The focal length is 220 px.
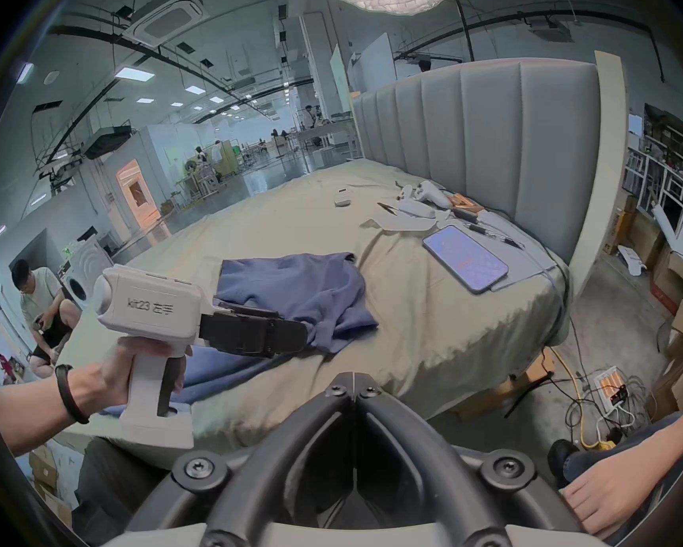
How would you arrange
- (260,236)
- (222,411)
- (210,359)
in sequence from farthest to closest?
(260,236) > (210,359) > (222,411)

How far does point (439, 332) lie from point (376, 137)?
35.53 inches

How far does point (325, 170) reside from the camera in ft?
3.64

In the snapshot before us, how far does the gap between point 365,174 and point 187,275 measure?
0.74 metres

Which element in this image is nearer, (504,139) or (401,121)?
(504,139)

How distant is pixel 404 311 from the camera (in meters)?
0.30

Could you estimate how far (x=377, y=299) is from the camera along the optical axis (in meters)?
0.33

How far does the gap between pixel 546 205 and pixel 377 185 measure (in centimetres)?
52.5

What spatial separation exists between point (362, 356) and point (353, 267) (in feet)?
0.51

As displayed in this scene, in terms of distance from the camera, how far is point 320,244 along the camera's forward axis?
0.50 meters

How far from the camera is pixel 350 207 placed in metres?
0.62

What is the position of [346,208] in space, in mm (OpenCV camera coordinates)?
(14, -187, 626)

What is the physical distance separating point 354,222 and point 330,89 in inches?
236.26

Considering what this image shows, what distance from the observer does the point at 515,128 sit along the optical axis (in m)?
0.28

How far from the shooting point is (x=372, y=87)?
2.56 metres

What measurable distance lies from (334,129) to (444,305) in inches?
134.63

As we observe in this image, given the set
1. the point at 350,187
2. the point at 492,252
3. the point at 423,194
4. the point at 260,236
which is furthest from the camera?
the point at 350,187

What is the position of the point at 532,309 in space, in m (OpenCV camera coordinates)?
(0.282, 0.052, 0.249)

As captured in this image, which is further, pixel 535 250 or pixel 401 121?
pixel 401 121

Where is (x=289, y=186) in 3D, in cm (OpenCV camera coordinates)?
(-25.4, -41.4, 101.0)

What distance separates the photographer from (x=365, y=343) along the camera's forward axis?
280 mm

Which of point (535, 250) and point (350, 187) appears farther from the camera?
point (350, 187)

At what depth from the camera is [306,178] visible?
1055 millimetres
